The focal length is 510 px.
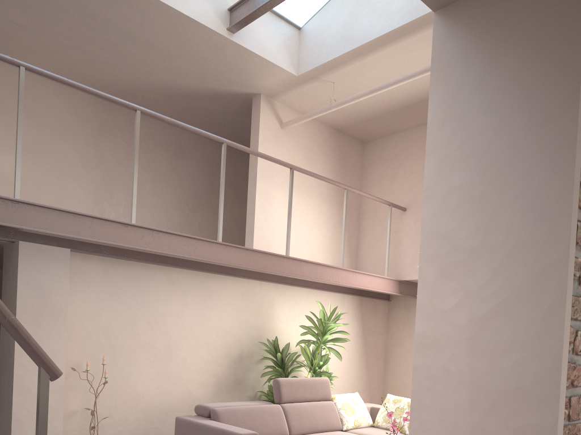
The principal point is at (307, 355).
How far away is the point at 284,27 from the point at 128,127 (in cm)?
251

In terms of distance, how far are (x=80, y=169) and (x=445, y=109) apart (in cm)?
617

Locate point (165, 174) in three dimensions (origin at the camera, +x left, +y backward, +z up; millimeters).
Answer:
(1980, -7173, 2514)

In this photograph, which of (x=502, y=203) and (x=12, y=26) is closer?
(x=502, y=203)

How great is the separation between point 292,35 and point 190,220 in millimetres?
2878

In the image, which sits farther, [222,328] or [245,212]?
[245,212]

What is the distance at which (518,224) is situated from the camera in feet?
3.95

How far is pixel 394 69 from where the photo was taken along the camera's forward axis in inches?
213

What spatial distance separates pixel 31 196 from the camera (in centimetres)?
600

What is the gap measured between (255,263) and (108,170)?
2883 mm

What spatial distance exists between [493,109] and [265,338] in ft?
16.7

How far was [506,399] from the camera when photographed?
1213 millimetres

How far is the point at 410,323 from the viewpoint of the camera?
7.62 metres

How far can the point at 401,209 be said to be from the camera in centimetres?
683

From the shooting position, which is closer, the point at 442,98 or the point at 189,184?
the point at 442,98

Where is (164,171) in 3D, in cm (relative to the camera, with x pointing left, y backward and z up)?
(200, -715, 255)

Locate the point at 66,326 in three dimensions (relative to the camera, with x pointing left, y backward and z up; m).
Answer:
(2.08, -4.44, 0.24)

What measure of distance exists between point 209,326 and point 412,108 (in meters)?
3.64

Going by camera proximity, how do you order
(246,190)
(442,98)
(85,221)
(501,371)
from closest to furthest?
(501,371) → (442,98) → (85,221) → (246,190)

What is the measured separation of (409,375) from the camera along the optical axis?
7617 millimetres

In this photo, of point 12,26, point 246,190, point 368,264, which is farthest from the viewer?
point 246,190

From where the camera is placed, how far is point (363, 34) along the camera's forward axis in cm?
499

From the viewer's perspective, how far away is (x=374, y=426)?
19.5 ft
